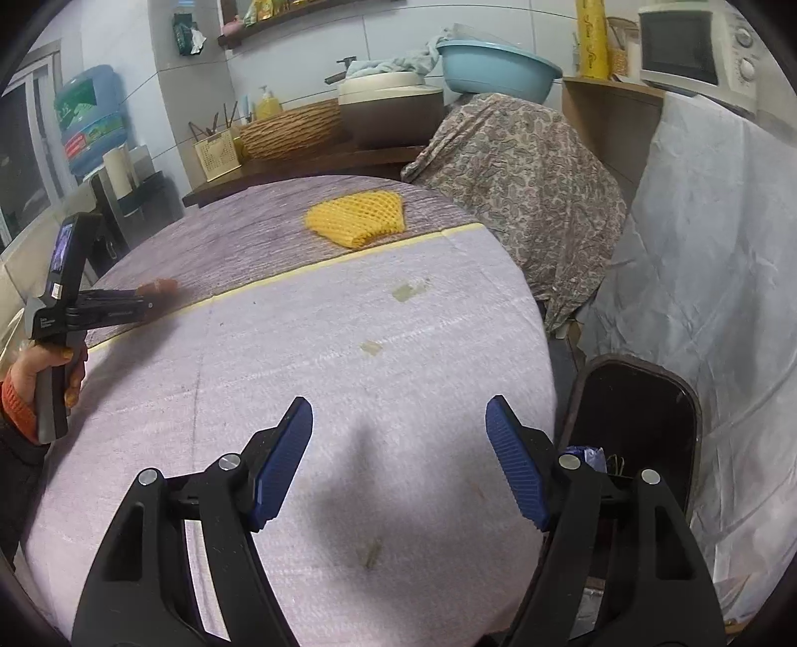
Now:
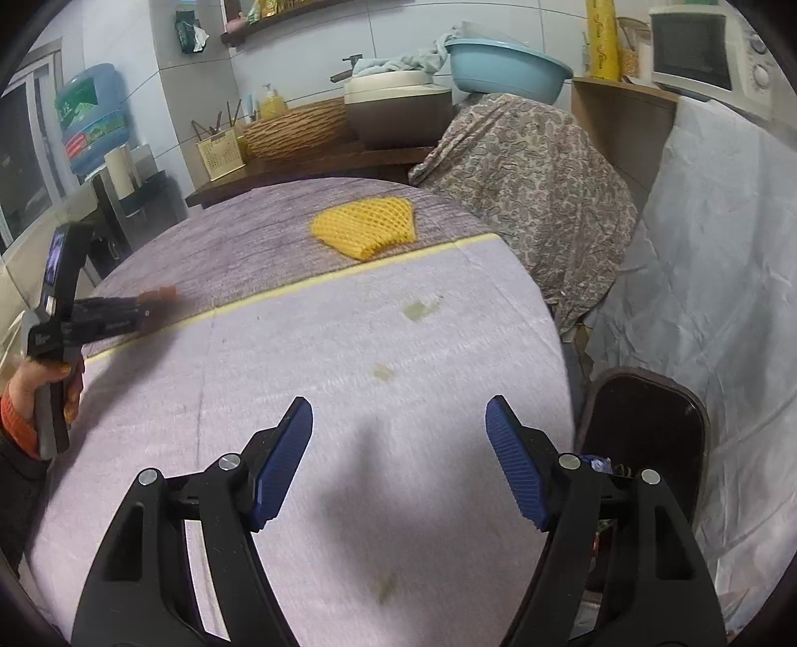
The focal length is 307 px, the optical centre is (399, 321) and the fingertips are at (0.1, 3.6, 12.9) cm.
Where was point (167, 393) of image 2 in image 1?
[166, 375]
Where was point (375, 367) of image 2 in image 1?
[364, 343]
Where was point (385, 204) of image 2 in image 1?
[376, 197]
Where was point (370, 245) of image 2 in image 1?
[360, 234]
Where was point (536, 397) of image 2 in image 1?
[518, 369]
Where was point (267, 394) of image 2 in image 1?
[262, 371]
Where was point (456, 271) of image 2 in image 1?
[442, 257]
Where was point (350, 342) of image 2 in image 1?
[342, 322]
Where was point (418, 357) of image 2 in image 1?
[405, 334]
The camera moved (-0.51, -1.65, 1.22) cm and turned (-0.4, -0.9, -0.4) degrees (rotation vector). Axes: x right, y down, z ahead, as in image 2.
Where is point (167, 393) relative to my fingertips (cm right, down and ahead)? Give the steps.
In image 1: (166, 375)
Lens distortion: too large to triangulate
Depth by eye ~ 19.9 cm
Right of the camera ~ -19.5 cm
Down from the camera ~ 6.0 cm
Offset = (right, down, depth) - fingertips = (-19.5, 6.0, 19.9) - (0.1, 3.6, 12.9) = (-19.6, 2.4, 7.0) cm
Is that point where the fingertips would close? no
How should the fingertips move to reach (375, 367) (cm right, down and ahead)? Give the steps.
In image 1: (364, 343)
Lens distortion: small
Without the rotation = (364, 343) rotated by (0.4, 0.9, 0.4) degrees = (369, 341)
Parallax in y = 341 - 367 = -26 px
Pixels from centre = 341 - 321 = 20 px
Depth = (focal length * move down - pixels from centre * move ahead) / parallax = (307 * (-1.65) - 20 * 1.22) / (-26) = (-506.55 - 24.4) / (-26) = -530.95 / (-26) = 20.4 cm
Right of the camera = (x - centre x) * depth / focal length = (375 - 399) * 20.4 / 307 = -1.6 cm
Down from the camera = (y - centre y) * depth / focal length = (367 - 321) * 20.4 / 307 = 3.1 cm
Offset = (right, down, depth) - fingertips = (-1.6, 3.1, 20.4) - (0.1, 3.6, 12.9) = (-1.7, -0.5, 7.5) cm
Is that point where the fingertips would close? no
